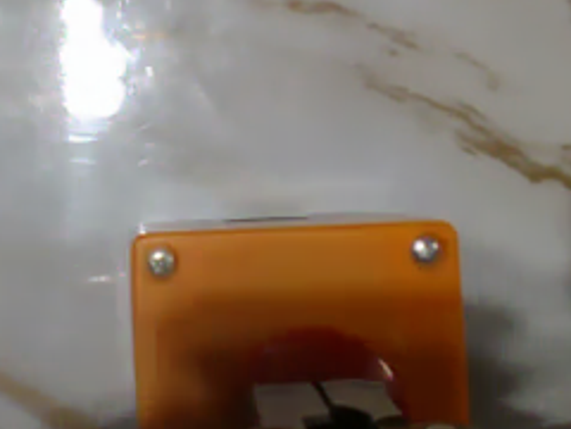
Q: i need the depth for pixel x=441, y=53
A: 30.7 centimetres
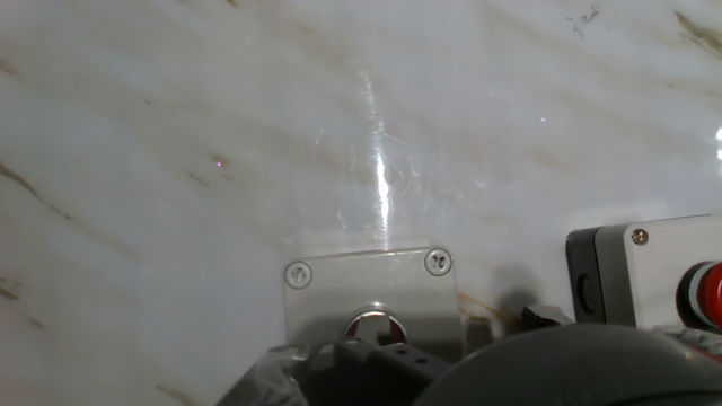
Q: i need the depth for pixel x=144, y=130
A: 30.2 centimetres
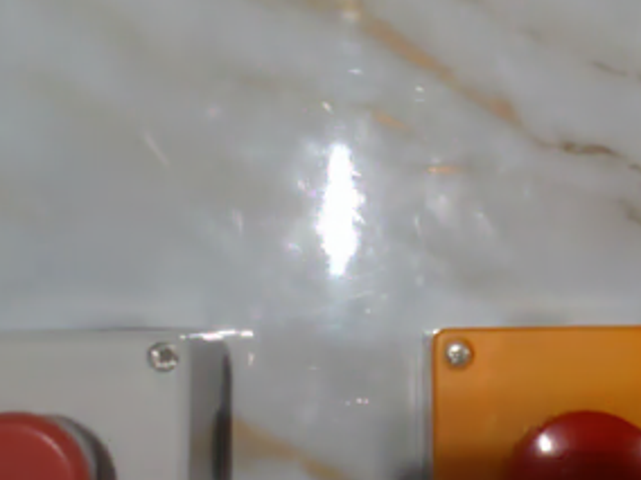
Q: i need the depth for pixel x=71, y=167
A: 33.7 centimetres
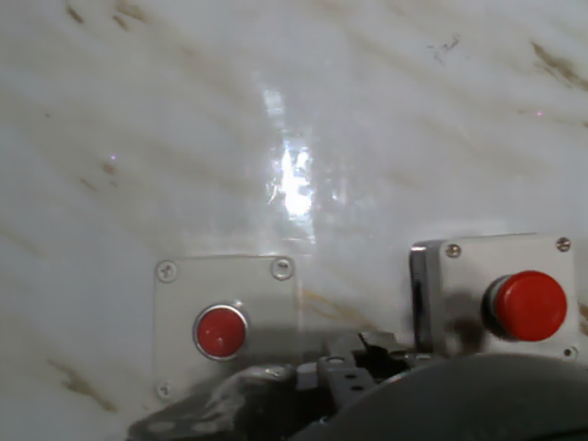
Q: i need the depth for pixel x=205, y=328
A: 26.8 centimetres
